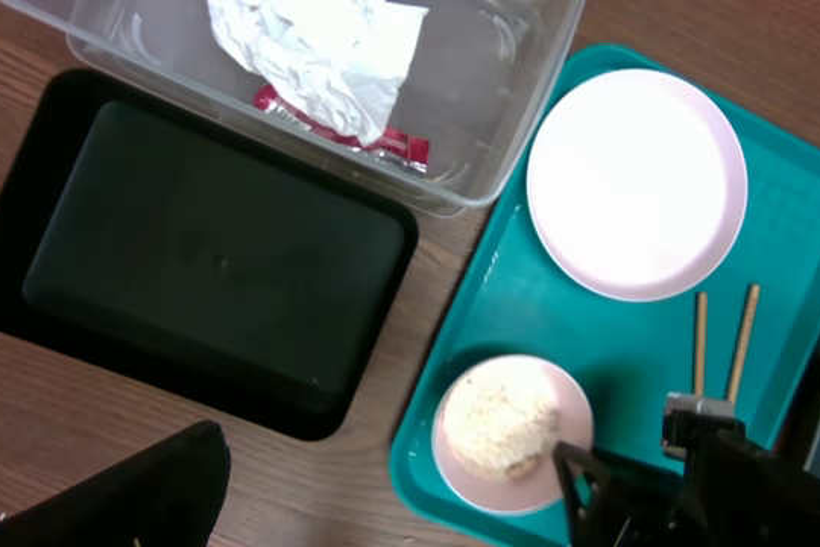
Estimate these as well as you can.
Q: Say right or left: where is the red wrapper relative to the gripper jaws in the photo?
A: left
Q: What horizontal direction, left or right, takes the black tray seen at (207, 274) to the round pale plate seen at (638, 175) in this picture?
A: right
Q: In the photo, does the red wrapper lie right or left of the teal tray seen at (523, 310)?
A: left
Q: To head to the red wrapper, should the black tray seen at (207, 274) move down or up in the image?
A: up
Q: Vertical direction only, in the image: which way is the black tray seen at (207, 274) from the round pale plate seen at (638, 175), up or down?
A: down
